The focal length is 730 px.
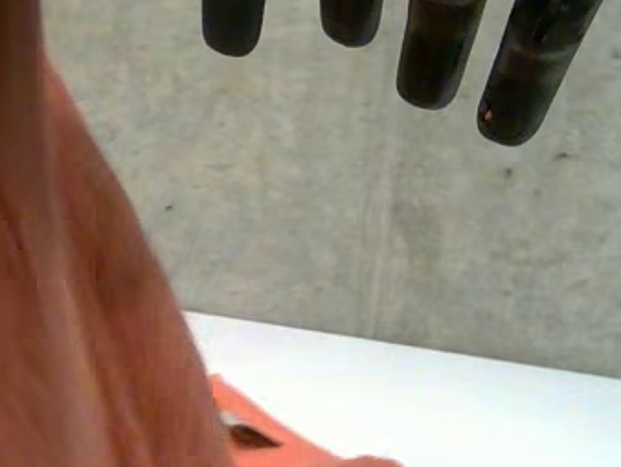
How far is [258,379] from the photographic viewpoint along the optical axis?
0.528m

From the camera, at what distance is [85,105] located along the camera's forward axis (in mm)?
729

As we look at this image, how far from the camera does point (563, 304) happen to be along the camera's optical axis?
23.67 inches

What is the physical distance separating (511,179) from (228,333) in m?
0.266

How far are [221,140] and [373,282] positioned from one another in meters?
0.193

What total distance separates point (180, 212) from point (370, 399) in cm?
29.6

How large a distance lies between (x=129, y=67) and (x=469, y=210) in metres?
0.350

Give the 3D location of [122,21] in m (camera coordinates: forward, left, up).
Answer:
(0.708, 0.184, 0.207)

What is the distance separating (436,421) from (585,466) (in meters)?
0.089

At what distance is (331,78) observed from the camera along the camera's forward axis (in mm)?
648

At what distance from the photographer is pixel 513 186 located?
608mm

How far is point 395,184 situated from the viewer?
25.08 inches

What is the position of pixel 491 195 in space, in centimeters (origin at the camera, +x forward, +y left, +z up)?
(61.3, -14.3, 2.9)

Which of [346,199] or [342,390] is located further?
[346,199]

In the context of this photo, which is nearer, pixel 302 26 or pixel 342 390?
pixel 342 390

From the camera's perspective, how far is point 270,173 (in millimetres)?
672

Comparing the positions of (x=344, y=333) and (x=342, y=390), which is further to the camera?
(x=344, y=333)

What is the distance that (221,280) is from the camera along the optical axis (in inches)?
27.38

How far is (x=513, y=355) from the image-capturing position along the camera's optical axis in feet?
2.019

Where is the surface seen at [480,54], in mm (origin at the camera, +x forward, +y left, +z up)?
(608, -131, 139)

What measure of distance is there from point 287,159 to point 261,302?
0.442 feet
